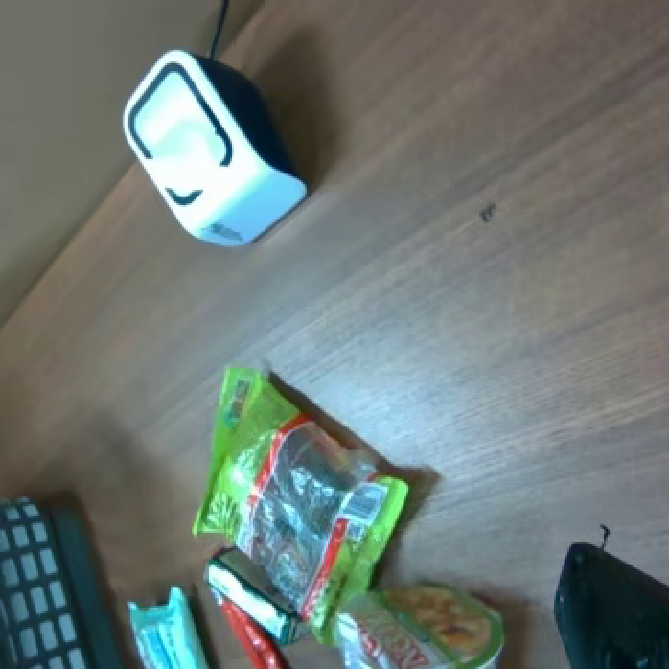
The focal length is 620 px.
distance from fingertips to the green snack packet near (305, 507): 13.4 in
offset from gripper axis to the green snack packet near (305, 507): right: 1.2 in; down: 8.2 in
